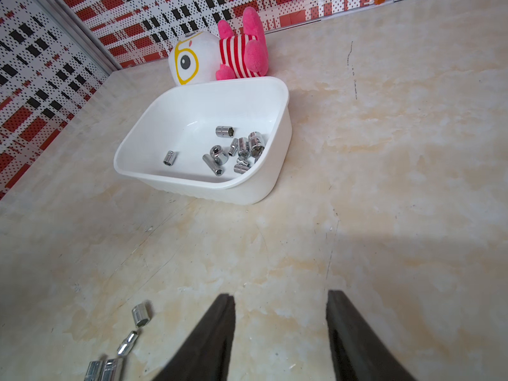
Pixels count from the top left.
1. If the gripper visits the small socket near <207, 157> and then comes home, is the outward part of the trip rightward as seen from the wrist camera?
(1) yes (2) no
2
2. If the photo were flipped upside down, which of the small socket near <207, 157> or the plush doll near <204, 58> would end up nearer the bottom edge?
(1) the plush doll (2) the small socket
1
